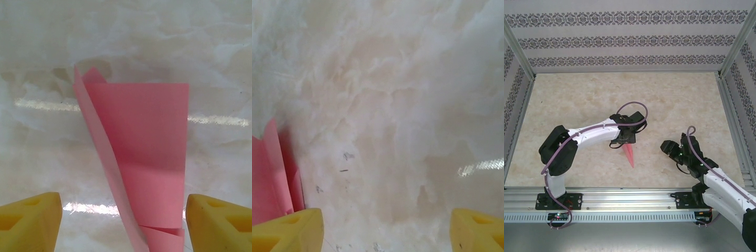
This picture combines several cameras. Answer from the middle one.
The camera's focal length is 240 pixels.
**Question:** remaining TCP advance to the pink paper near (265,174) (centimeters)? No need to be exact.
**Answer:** Roughly 14 centimeters ahead of the tips.

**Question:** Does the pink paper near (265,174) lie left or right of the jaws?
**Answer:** I'd say left.

